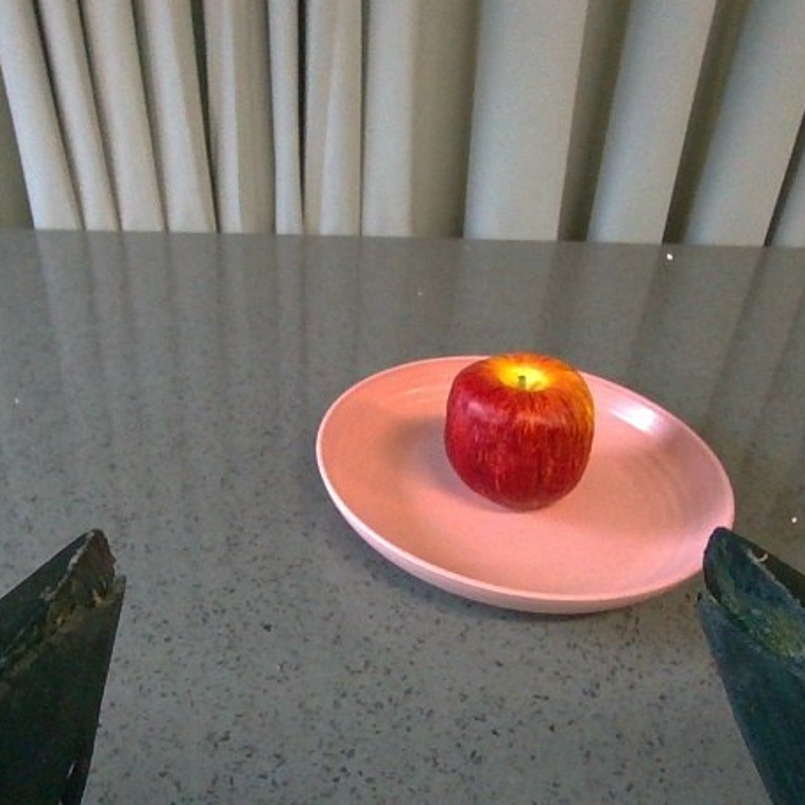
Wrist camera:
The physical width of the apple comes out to 0.066 m.
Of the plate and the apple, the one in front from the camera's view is the apple.
